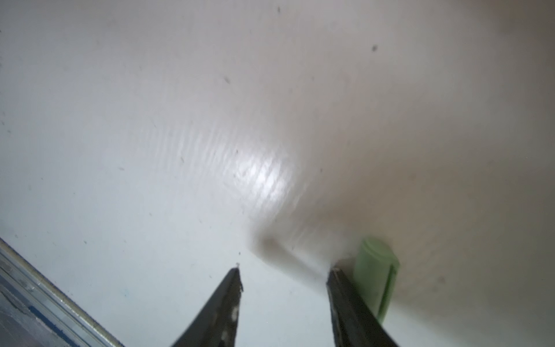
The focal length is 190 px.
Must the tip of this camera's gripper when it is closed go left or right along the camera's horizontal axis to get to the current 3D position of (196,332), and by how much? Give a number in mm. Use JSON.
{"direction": "left", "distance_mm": 27}

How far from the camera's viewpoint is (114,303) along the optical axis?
17.5 cm

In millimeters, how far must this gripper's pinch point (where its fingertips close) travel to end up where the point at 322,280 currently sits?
22

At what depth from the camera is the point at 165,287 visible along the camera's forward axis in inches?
5.59

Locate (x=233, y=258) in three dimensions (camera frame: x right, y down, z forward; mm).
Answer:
(-30, 49, 114)

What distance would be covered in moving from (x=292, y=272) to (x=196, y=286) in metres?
0.07

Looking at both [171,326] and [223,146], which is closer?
[223,146]

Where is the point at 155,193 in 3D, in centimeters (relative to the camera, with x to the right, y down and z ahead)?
(-7.7, 1.4, 11.5)

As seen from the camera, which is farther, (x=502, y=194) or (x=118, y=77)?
(x=118, y=77)

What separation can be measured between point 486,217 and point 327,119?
0.218 ft

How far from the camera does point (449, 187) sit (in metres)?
0.07

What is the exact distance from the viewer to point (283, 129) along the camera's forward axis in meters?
0.08

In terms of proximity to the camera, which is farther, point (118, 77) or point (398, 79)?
point (118, 77)

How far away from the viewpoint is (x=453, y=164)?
0.07 m

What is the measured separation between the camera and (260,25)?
72mm

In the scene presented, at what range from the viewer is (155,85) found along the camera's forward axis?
9.2cm

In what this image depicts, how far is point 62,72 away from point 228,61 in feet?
0.34

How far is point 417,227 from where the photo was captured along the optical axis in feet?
0.26

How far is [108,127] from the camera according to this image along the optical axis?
10.9cm

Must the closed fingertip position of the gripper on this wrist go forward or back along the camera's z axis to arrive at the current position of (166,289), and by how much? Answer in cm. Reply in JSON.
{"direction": "forward", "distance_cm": 4.8}

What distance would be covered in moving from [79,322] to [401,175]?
32.7 centimetres

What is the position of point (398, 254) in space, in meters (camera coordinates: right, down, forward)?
(0.049, 0.035, 0.085)

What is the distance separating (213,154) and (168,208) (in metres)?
0.05

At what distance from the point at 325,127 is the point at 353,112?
1.1cm

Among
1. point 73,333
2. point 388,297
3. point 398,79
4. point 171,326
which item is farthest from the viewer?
point 73,333

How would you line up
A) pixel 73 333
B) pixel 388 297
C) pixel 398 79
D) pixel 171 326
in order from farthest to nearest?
pixel 73 333 → pixel 171 326 → pixel 388 297 → pixel 398 79

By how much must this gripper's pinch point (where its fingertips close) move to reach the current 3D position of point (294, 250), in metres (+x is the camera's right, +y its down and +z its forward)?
(0.006, -0.011, 0.007)
